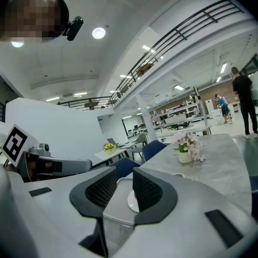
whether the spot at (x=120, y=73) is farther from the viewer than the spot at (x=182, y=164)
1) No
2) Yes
2) Yes

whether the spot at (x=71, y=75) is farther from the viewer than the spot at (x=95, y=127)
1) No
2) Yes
2) Yes

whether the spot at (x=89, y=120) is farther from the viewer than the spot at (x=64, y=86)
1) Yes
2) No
2) No

